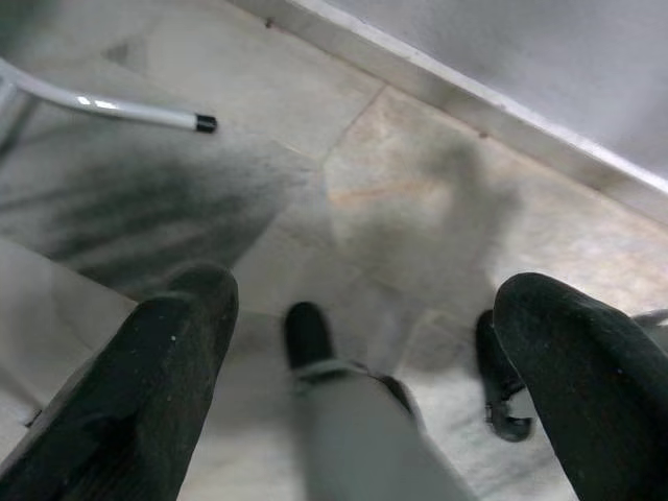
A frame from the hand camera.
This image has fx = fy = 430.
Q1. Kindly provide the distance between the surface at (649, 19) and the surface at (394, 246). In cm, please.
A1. 40.1

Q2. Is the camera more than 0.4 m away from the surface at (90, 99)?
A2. Yes.

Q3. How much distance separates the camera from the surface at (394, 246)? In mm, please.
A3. 667

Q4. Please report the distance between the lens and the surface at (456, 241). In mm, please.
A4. 670

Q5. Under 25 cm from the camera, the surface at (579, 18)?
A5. No.

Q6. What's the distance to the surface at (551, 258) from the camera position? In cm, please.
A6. 67.2

